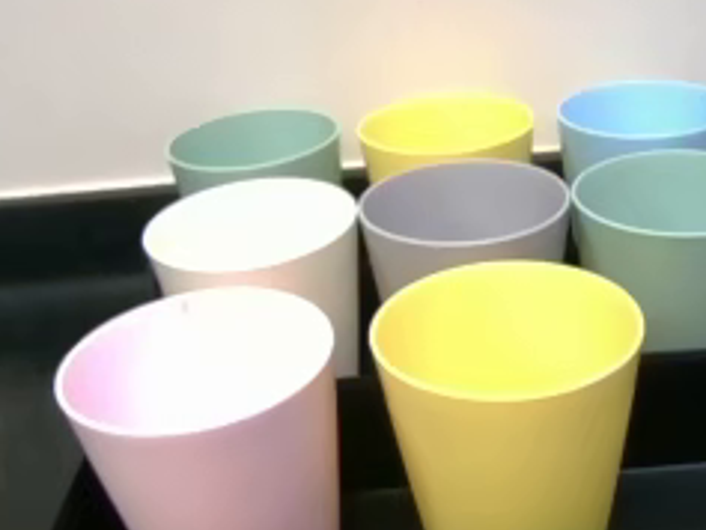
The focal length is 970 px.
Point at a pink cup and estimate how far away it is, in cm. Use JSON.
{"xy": [198, 376], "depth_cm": 30.0}
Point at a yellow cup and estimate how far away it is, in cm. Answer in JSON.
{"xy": [507, 337], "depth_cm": 31.2}
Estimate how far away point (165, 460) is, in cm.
24.4
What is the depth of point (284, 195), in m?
0.368
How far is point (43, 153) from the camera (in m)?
0.474
